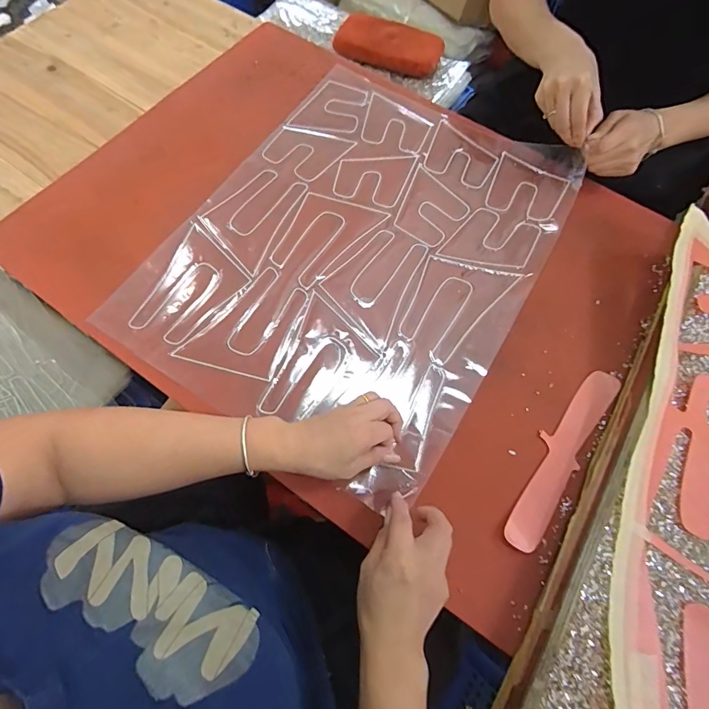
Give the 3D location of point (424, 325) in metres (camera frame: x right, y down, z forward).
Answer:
(0.088, -0.036, 0.517)

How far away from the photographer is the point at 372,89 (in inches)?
26.20

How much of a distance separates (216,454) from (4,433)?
0.520 ft

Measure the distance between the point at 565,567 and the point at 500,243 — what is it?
1.277ft

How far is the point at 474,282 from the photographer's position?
1.762ft

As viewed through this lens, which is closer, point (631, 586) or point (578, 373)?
point (631, 586)

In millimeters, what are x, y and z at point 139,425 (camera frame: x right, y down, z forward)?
(-190, 63, 365)

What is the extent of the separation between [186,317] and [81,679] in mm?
373

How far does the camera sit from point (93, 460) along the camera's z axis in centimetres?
33.8

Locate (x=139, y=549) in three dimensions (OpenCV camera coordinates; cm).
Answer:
(-15.9, 14.4, 30.6)

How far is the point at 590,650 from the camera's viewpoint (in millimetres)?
379

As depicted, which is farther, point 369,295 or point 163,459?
point 369,295

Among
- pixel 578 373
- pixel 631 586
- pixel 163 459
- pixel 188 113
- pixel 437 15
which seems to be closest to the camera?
pixel 163 459

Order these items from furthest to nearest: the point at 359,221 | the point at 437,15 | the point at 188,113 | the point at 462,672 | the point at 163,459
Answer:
the point at 437,15
the point at 462,672
the point at 188,113
the point at 359,221
the point at 163,459

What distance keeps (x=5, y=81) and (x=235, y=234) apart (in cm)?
49.4

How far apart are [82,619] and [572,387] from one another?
50.2 cm

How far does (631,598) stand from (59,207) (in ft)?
2.683

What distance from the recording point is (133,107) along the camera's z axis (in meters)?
0.646

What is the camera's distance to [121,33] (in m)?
0.729

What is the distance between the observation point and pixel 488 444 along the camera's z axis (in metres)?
0.469

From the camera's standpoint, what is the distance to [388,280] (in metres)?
0.536

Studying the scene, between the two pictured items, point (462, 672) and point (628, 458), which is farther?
point (462, 672)

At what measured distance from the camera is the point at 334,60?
0.680 meters
